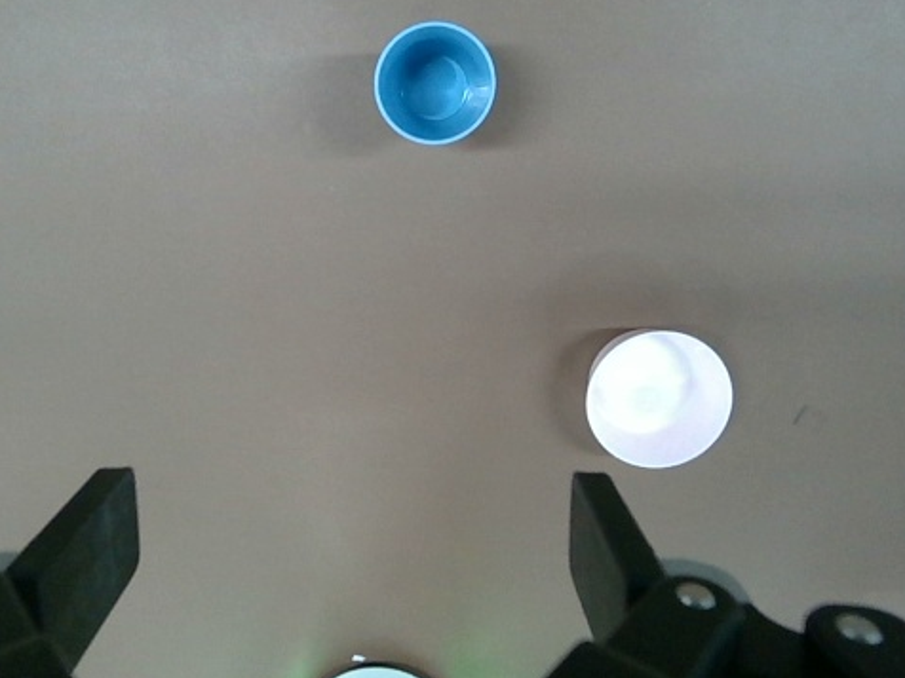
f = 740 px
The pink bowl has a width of 12 cm.
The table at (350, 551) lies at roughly 67 cm from the camera.
